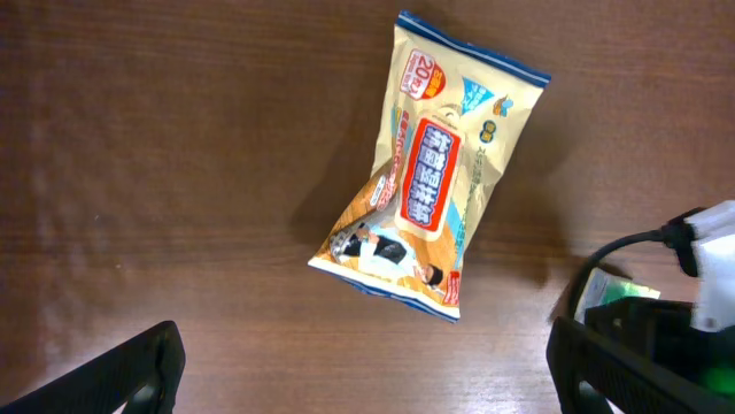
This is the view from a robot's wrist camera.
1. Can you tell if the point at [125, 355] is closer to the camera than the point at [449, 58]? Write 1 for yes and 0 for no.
1
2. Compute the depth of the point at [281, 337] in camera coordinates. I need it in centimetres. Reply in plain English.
Maybe 33.6 centimetres.
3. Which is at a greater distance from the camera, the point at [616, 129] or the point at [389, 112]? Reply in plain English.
The point at [616, 129], by depth.
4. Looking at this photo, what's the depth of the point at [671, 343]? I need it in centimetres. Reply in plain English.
Roughly 22.4 centimetres.
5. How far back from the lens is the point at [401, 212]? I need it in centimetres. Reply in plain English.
Roughly 28.2 centimetres from the viewpoint.
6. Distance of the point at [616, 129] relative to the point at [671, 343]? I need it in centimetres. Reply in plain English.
The distance is about 20.1 centimetres.
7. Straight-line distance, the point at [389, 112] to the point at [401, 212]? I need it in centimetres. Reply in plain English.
Roughly 8.1 centimetres.
